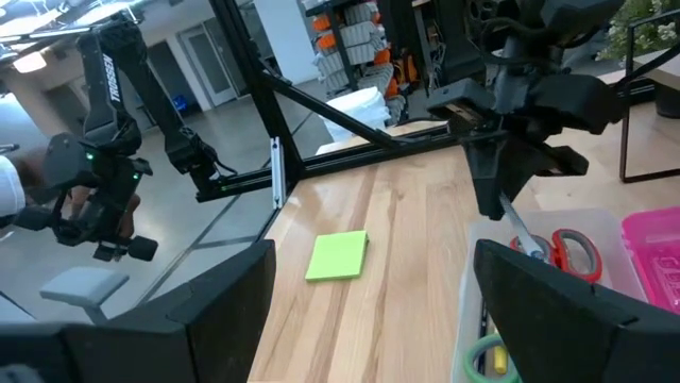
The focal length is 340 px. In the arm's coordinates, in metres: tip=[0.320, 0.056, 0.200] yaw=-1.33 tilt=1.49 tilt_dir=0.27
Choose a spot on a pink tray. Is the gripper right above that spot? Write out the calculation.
Pink tray: at (650, 227)
Where the gripper would land: below the picture
Error right in the picture ~ 0.229 m
Error up in the picture ~ 0.184 m
Picture right, in the arm's axes = (cos(yaw), sin(yaw)) = (cos(-1.33), sin(-1.33)) = (0.238, -0.971)
Picture up, in the arm's axes = (-sin(yaw), cos(yaw)) = (0.971, 0.238)
Move = error right * picture right + error up * picture up = 0.229 * (0.238, -0.971) + 0.184 * (0.971, 0.238) = (0.233, -0.179) m
Goal = tip + move = (0.320, 0.056) + (0.233, -0.179) = (0.553, -0.123) m
Distance to move = sqrt(0.233**2 + (-0.179)**2) = 0.294 m
Lined up (within 0.02 m)? 0.294 >= 0.02, so no
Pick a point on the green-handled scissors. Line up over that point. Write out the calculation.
Green-handled scissors: at (490, 342)
Where the gripper would land: below the picture
Error right in the picture ~ 0.048 m
Error up in the picture ~ 0.108 m
Picture right, in the arm's axes = (cos(yaw), sin(yaw)) = (cos(-1.33), sin(-1.33)) = (0.238, -0.971)
Picture up, in the arm's axes = (-sin(yaw), cos(yaw)) = (0.971, 0.238)
Move = error right * picture right + error up * picture up = 0.048 * (0.238, -0.971) + 0.108 * (0.971, 0.238) = (0.116, -0.021) m
Goal = tip + move = (0.320, 0.056) + (0.116, -0.021) = (0.436, 0.035) m
Distance to move = sqrt(0.116**2 + (-0.021)**2) = 0.118 m
Lined up before moving (within 0.02 m)? 0.118 >= 0.02, so no
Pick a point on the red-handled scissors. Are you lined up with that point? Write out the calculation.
Red-handled scissors: at (556, 251)
Where the gripper would land: below the picture
Error right in the picture ~ 0.143 m
Error up in the picture ~ 0.184 m
Picture right, in the arm's axes = (cos(yaw), sin(yaw)) = (cos(-1.33), sin(-1.33)) = (0.238, -0.971)
Picture up, in the arm's axes = (-sin(yaw), cos(yaw)) = (0.971, 0.238)
Move = error right * picture right + error up * picture up = 0.143 * (0.238, -0.971) + 0.184 * (0.971, 0.238) = (0.213, -0.095) m
Goal = tip + move = (0.320, 0.056) + (0.213, -0.095) = (0.533, -0.039) m
Distance to move = sqrt(0.213**2 + (-0.095)**2) = 0.233 m
Lined up (within 0.02 m)? 0.233 >= 0.02, so no
